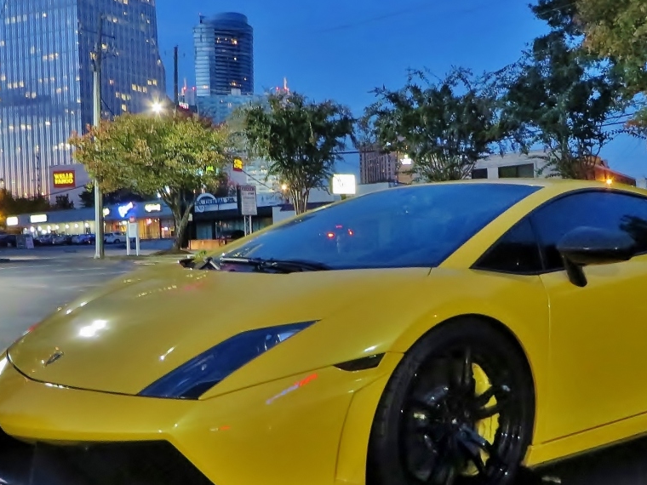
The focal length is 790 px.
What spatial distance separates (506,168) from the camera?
4762 cm

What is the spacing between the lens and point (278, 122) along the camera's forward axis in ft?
97.0

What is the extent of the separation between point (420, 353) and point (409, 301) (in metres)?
0.17

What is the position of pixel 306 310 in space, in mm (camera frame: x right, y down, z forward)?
(-53, 214, 2517)

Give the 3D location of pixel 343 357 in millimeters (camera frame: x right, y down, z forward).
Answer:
(62, 347, 2386)

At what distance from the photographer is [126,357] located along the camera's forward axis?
2497 mm

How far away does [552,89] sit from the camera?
2478 centimetres

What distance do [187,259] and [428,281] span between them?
155 centimetres

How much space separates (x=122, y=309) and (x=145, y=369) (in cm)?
56

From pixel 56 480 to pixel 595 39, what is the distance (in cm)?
1368

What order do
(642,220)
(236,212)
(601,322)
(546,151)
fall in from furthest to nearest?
(236,212) → (546,151) → (642,220) → (601,322)

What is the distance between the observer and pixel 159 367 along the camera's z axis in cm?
240

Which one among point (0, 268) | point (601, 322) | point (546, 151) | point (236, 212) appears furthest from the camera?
point (236, 212)

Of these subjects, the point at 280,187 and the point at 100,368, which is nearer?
the point at 100,368

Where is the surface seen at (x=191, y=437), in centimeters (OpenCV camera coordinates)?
(-36, 53, 221)

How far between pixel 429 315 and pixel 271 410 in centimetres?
60

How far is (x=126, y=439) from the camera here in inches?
88.7

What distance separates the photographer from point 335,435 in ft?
7.68

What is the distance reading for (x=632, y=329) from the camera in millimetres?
3045

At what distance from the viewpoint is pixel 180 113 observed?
111ft

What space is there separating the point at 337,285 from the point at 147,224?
7680 cm

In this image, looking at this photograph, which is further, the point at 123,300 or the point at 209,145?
the point at 209,145

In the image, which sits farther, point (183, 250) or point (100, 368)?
point (183, 250)
